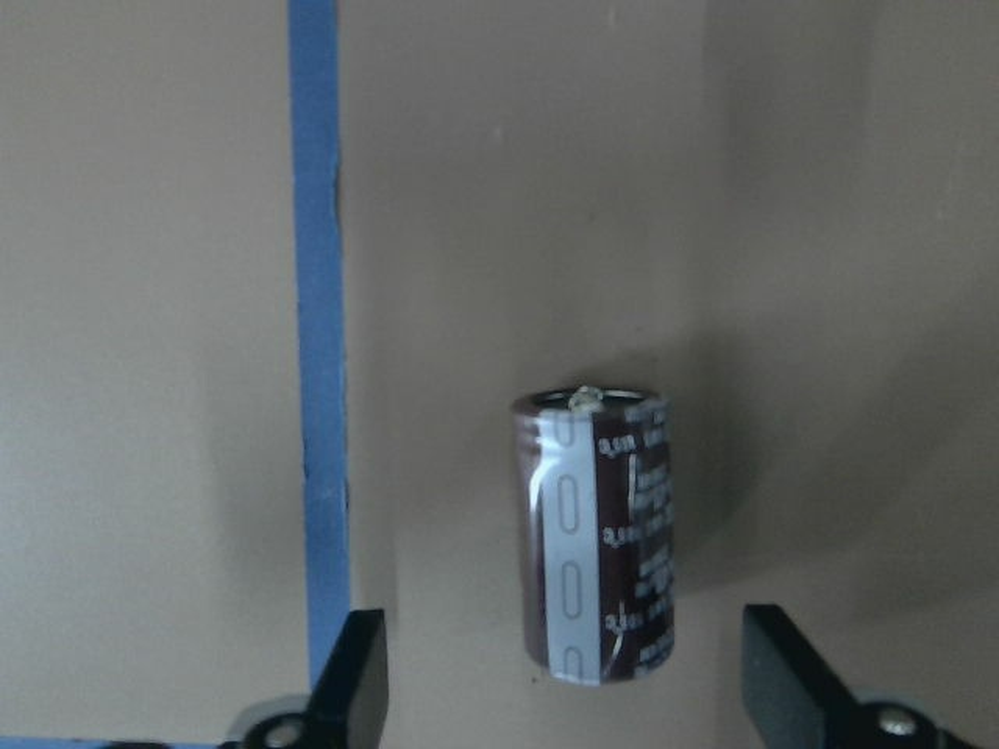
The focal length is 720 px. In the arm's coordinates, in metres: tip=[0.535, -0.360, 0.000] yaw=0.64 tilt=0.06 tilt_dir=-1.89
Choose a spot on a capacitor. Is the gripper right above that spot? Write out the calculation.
Capacitor: pixel (603, 540)
Where the gripper would land: (559, 629)
Error right in the image ≈ 0.007 m
Error up in the image ≈ 0.032 m
Image right, in the arm's axes = (cos(yaw), sin(yaw)) = (cos(0.64), sin(0.64)) = (0.802, 0.597)
Image up, in the arm's axes = (-sin(yaw), cos(yaw)) = (-0.597, 0.802)
Move = error right * image right + error up * image up = 0.007 * (0.802, 0.597) + 0.032 * (-0.597, 0.802) = (-0.013, 0.030) m
Target = tip + move = (0.535, -0.360) + (-0.013, 0.030) = (0.522, -0.330) m
Length of the move = sqrt((-0.013)^2 + 0.030^2) = 0.033 m
Lined up (within 0.02 m)? 0.033 >= 0.02, so no
